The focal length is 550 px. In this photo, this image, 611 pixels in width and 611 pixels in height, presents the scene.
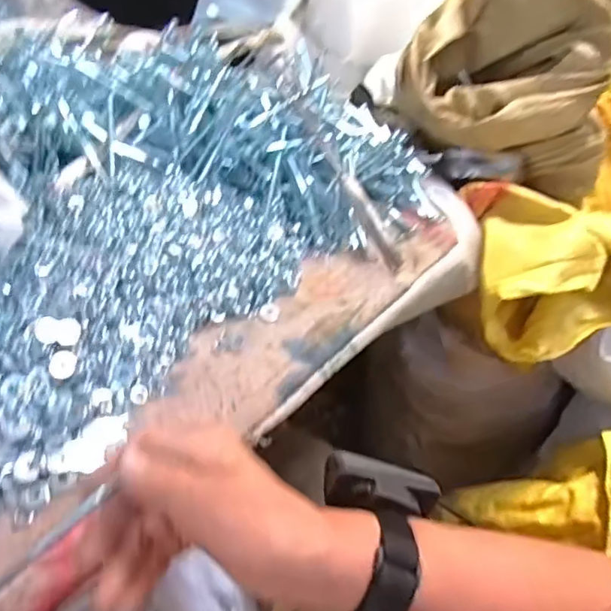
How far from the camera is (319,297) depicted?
1.789ft

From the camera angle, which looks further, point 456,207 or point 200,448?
point 456,207

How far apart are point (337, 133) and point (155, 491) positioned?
45.7cm

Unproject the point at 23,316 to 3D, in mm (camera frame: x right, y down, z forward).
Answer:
(-231, 9, 443)

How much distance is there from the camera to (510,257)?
0.625 metres

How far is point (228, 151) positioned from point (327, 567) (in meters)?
0.437

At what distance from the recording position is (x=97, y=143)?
22.96 inches

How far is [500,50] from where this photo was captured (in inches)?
30.26

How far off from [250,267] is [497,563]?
12.76 inches

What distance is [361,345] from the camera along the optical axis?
0.518 metres

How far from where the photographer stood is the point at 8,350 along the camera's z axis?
1.412ft

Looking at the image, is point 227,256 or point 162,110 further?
point 162,110

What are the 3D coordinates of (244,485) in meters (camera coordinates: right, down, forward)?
(-0.033, 0.094, 0.299)

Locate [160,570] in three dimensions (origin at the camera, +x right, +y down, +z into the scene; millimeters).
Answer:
(-85, 152, 329)

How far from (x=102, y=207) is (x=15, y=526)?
0.288m

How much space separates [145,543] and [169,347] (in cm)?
19.3

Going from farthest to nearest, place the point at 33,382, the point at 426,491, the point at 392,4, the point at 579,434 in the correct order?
the point at 392,4
the point at 579,434
the point at 33,382
the point at 426,491

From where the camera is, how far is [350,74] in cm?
127.8

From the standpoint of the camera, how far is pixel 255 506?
298 mm

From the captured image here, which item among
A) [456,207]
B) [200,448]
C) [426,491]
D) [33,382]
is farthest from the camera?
[456,207]

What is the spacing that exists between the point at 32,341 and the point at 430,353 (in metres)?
0.569

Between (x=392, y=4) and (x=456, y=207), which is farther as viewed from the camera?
(x=392, y=4)

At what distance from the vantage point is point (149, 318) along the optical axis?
1.615 ft
